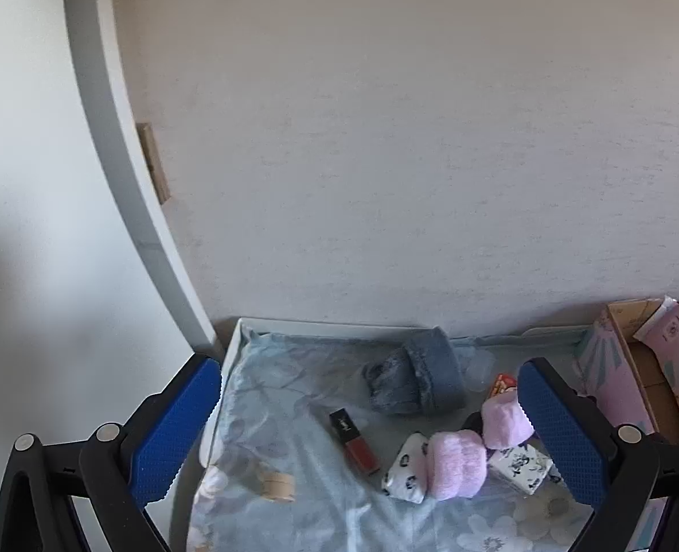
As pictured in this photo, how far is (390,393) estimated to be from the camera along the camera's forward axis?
379 millimetres

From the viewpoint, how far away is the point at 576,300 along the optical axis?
39.7cm

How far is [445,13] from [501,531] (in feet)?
1.604

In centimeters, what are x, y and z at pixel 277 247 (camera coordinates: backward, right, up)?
(-38.4, -6.8, 3.1)

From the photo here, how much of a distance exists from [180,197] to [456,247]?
0.984 feet

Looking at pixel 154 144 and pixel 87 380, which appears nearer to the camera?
pixel 87 380

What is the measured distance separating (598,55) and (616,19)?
0.041 meters

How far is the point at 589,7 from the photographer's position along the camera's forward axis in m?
0.162

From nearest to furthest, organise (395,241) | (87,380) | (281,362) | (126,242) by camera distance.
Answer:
(87,380), (126,242), (395,241), (281,362)

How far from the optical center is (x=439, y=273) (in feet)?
1.291

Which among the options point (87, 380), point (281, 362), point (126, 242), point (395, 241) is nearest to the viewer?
point (87, 380)

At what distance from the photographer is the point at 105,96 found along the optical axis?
0.226 m

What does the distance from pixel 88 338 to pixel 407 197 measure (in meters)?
0.317

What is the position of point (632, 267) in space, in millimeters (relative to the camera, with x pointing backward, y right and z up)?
(-346, 383, 9)

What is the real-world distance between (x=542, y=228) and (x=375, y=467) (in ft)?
1.044

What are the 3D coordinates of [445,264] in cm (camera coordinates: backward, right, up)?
(-38.4, 11.8, 1.3)

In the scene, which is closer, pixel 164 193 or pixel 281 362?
pixel 164 193

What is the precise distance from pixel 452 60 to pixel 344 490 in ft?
1.402

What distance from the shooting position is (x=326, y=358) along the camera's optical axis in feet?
1.544

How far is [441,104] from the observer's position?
0.255m

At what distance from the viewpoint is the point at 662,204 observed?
280mm

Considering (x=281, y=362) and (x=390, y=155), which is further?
(x=281, y=362)

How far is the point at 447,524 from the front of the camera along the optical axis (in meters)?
0.297
